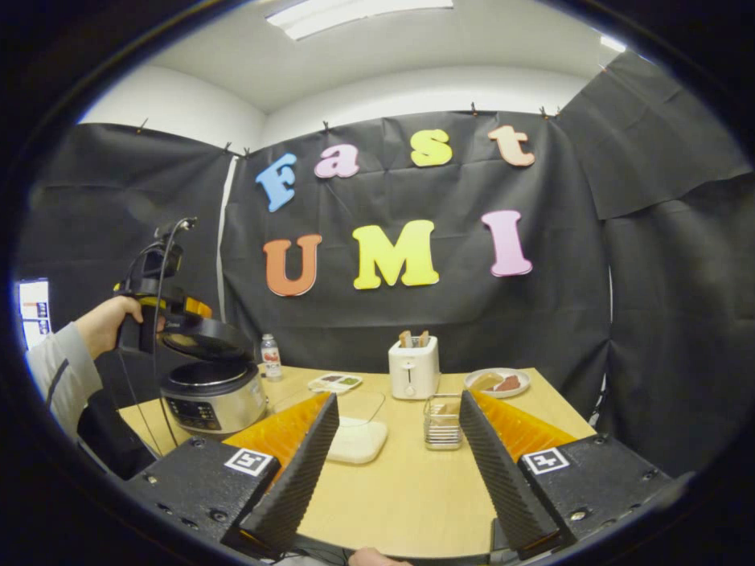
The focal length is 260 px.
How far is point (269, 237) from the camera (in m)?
1.159
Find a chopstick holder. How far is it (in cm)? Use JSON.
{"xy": [444, 422], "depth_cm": 42.2}
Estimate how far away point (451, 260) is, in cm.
100.3
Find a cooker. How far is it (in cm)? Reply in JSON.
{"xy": [212, 398], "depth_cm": 37.7}
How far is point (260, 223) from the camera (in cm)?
118.8
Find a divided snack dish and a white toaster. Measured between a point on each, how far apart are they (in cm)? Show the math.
Divided snack dish: pixel (334, 382), depth ≈ 82.2 cm
White toaster: pixel (414, 367), depth ≈ 67.0 cm
Difference across the image ≈ 28.5 cm
Depth difference = 82.2 - 67.0 = 15.2 cm
Distance = sqrt(difference across the image^2 + depth difference^2) = sqrt(28.5^2 + 15.2^2) = 32.3 cm
